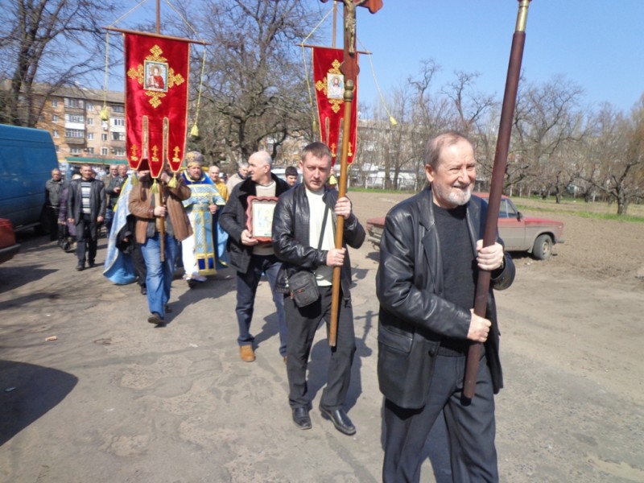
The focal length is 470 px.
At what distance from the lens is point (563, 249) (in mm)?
13391

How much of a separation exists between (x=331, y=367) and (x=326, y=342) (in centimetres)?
182

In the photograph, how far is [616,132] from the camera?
30.7 m

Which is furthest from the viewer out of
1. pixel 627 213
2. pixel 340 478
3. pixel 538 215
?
pixel 627 213

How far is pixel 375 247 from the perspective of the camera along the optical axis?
11461 mm

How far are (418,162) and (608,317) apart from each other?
3929 centimetres

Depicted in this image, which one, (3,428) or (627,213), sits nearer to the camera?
(3,428)

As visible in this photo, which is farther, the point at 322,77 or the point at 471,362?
the point at 322,77

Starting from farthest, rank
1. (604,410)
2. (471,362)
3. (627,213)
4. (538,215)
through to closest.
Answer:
(627,213) > (538,215) > (604,410) > (471,362)

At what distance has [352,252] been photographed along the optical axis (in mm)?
12023

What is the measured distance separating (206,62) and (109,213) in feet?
27.0

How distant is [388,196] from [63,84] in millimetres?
25386

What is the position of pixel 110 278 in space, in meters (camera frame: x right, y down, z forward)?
(-3.49, 0.62, 7.71)

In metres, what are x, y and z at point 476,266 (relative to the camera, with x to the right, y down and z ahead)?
(0.73, 0.12, 2.21)

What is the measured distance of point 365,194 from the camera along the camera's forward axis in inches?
1501

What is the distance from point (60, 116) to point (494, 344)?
65.2 ft

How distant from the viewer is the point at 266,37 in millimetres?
20438

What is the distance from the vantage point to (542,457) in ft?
10.3

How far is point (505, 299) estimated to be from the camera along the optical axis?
7.77m

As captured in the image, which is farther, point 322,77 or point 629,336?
point 322,77

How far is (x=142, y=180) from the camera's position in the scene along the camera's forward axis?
19.0 feet

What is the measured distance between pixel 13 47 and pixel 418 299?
625 inches

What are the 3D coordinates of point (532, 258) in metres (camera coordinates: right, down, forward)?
(5.46, 0.43, 12.10)
